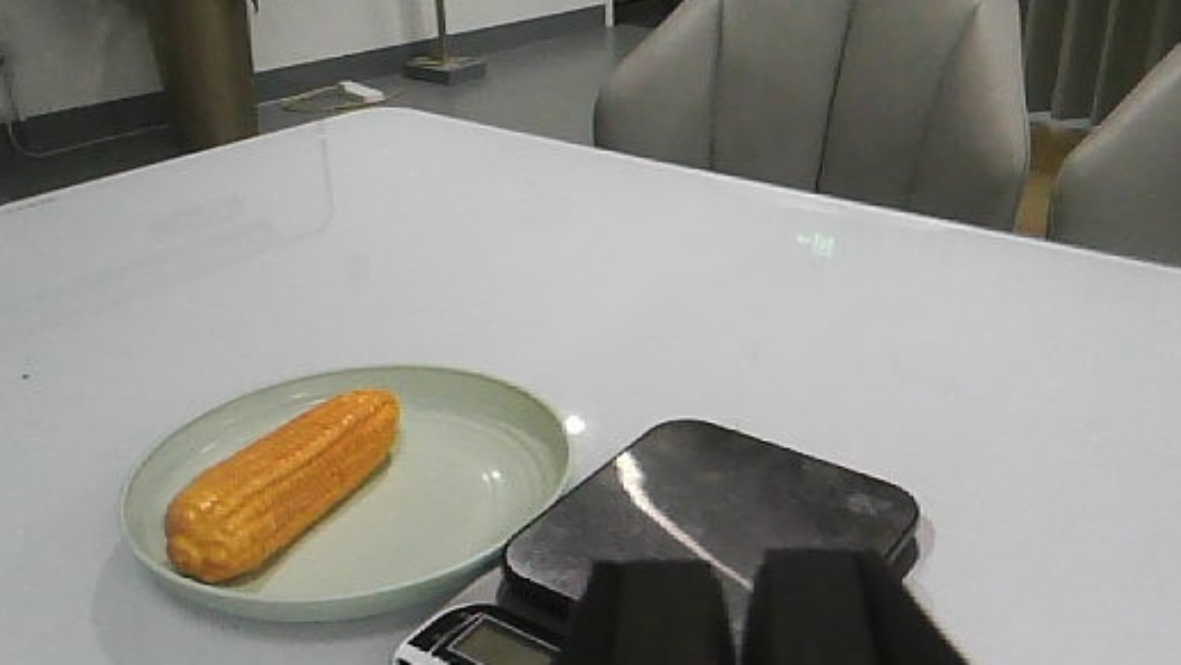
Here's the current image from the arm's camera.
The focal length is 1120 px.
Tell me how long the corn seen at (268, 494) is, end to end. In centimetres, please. I make the corn seen at (268, 494) about 12.3 centimetres.
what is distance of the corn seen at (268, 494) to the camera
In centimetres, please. Maybe 47.6 centimetres.
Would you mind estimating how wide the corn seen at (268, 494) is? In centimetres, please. My estimate is 4.4 centimetres.
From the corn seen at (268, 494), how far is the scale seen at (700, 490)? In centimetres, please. Estimated: 18.2 centimetres.
